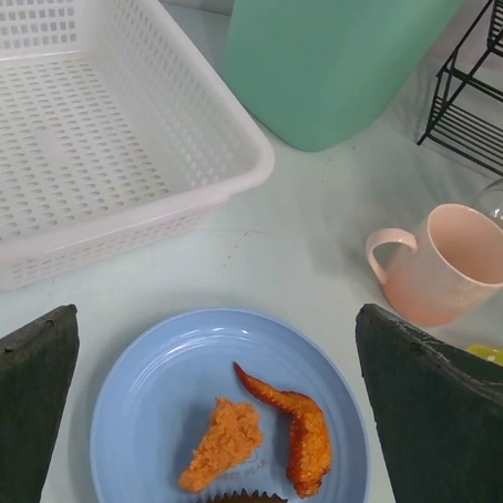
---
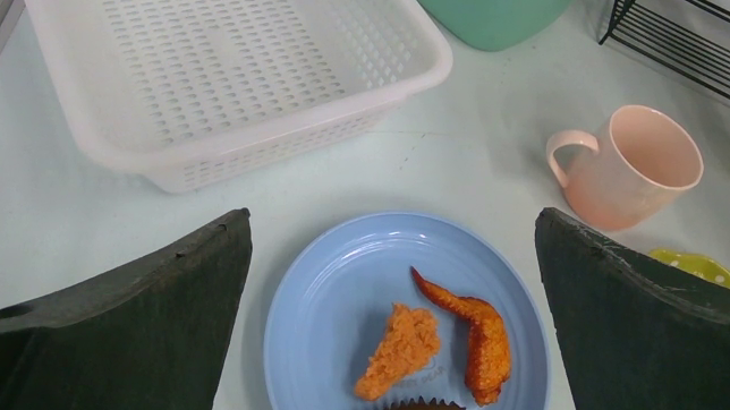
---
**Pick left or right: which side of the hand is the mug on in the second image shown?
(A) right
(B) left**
A

